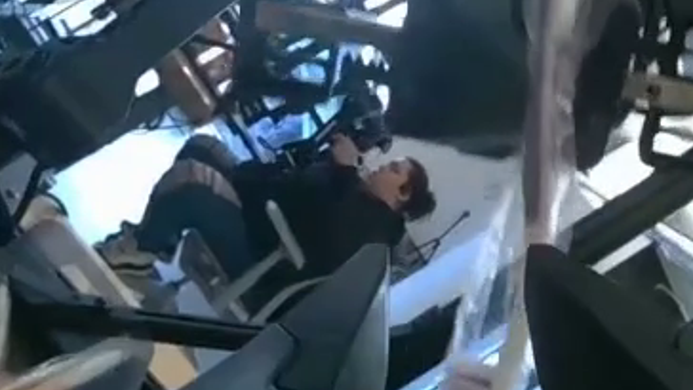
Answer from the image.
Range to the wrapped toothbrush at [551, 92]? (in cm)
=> 12.0
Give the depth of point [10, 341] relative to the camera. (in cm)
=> 48.4
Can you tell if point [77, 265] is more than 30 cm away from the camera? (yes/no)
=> Yes.
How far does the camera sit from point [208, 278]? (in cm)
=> 225.7
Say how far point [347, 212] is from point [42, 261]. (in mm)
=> 1807
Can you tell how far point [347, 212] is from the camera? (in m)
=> 2.306
